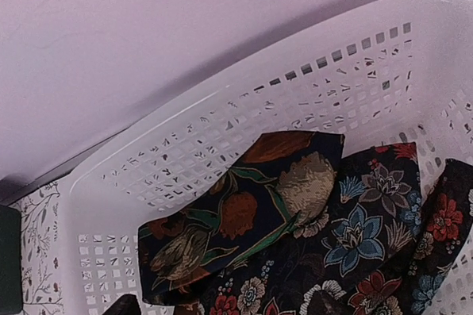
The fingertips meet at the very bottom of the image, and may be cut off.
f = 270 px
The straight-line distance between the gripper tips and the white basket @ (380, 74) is 16.7 centimeters.
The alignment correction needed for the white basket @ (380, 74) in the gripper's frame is 10.6 centimeters to the right and 7.9 centimeters up.
